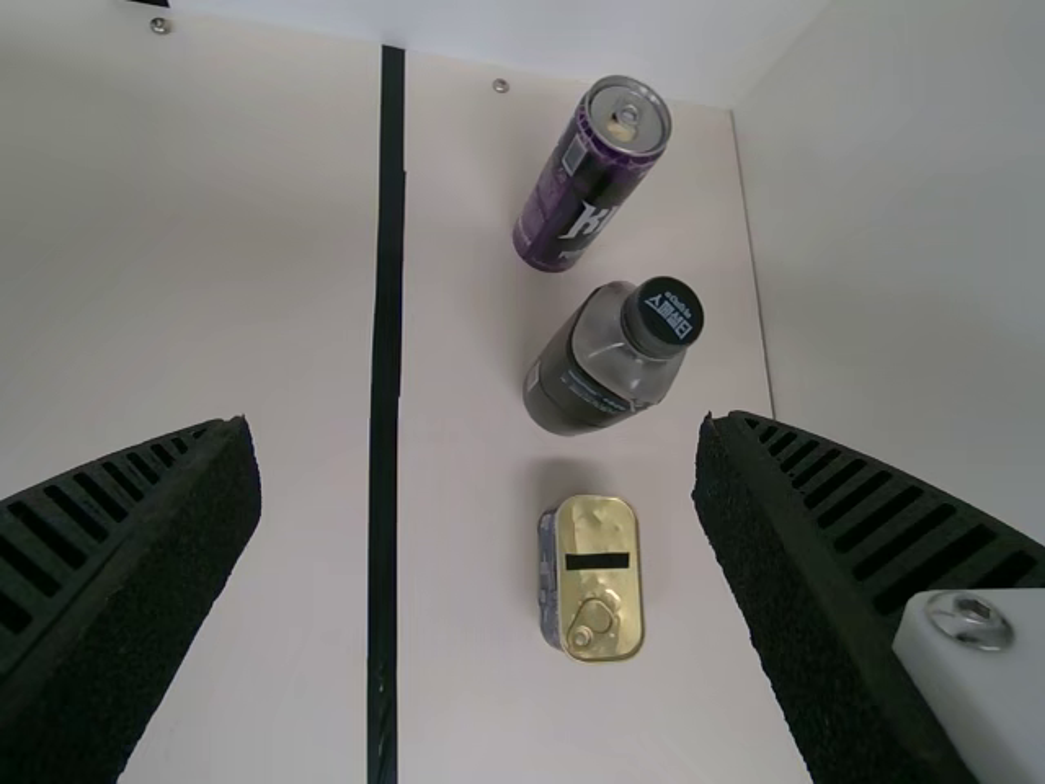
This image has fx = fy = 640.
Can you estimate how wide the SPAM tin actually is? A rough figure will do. 6 centimeters
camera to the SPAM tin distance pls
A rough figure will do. 40 centimeters
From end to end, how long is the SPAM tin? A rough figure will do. 10 centimeters
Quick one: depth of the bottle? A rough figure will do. 35 centimeters
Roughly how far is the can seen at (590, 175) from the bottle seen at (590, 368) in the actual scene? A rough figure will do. 12 centimeters
